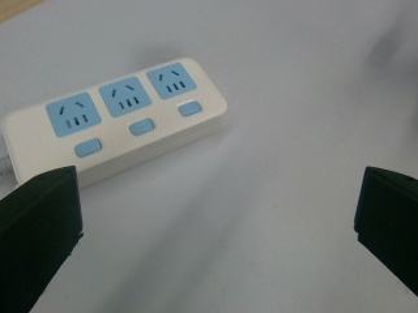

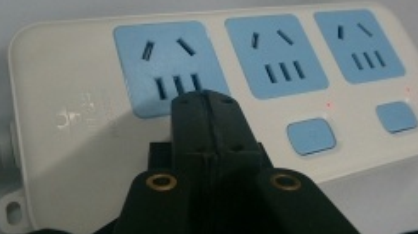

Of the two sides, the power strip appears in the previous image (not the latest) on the left.
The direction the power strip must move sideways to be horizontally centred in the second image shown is left.
